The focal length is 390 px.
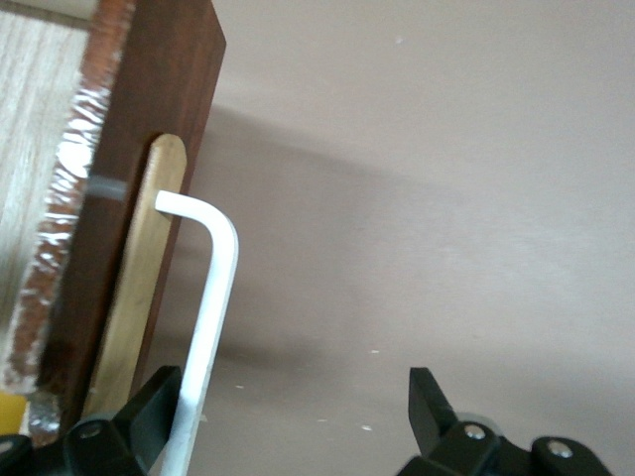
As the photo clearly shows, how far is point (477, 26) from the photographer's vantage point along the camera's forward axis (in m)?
0.29

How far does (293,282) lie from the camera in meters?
0.28

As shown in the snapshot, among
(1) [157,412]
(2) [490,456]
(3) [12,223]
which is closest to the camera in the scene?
(2) [490,456]

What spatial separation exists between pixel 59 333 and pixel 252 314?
17.3 cm

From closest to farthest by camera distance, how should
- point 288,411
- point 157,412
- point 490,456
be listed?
point 490,456 → point 157,412 → point 288,411

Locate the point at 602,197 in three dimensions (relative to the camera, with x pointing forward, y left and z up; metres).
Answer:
(0.282, -0.209, 0.033)

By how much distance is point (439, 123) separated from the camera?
286mm

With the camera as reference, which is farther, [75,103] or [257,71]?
[257,71]

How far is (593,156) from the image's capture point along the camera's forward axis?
284mm

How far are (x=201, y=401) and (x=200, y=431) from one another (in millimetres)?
164

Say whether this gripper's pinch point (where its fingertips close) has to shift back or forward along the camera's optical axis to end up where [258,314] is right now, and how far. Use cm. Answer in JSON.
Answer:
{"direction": "forward", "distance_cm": 11.6}

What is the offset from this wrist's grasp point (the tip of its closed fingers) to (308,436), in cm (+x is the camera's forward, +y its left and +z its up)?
(11.1, -0.1, -7.8)

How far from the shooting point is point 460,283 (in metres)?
0.28

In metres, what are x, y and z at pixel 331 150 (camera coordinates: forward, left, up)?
(0.286, -0.008, 0.069)

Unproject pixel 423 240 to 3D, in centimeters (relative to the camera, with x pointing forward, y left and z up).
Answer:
(28.2, -7.5, 0.1)

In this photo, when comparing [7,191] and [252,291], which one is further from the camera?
[252,291]

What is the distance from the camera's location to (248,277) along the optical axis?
0.28 meters

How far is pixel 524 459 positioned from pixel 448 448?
20mm

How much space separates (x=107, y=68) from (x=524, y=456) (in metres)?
0.16

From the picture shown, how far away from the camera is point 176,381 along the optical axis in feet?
0.48

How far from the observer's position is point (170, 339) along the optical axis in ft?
0.92

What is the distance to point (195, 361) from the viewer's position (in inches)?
5.34

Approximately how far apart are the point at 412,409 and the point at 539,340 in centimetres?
18.0

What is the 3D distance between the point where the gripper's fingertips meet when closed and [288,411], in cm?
12.7

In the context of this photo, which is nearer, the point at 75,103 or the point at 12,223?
the point at 75,103

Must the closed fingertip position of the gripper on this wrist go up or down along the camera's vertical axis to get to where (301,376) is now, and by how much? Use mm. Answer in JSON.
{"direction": "down", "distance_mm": 35}

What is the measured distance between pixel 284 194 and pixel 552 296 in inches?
8.25
